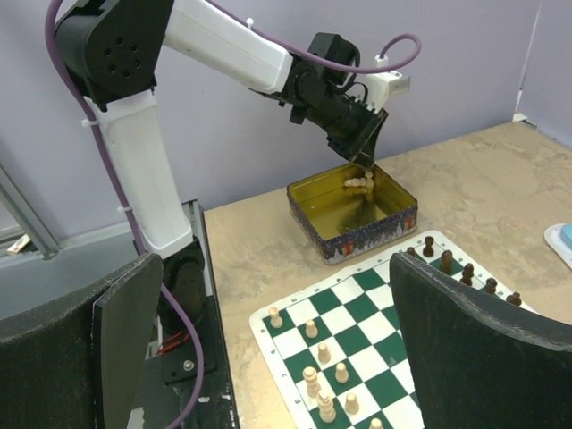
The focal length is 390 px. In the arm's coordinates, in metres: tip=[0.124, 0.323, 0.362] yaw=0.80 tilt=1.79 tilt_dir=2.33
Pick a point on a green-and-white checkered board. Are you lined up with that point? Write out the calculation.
Green-and-white checkered board: at (346, 303)
Spot straight below the gripper: below the picture
Offset right in the picture: about 0.038 m
Offset up in the picture: about 0.253 m
Picture right, in the arm's axes = (cos(yaw), sin(yaw)) = (cos(0.80), sin(0.80)) = (0.697, 0.717)
Picture up, in the arm's axes = (-sin(yaw), cos(yaw)) = (-0.717, 0.697)
Move = offset right * picture right + offset up * picture up = 0.038 * (0.697, 0.717) + 0.253 * (-0.717, 0.697) = (-0.155, 0.204) m
Target = tip + move = (0.124, 0.323) + (-0.155, 0.204) = (-0.031, 0.527) m
Length of the move = sqrt((-0.155)^2 + 0.204^2) = 0.256 m
Lined up (within 0.02 m)? 0.256 >= 0.02, so no
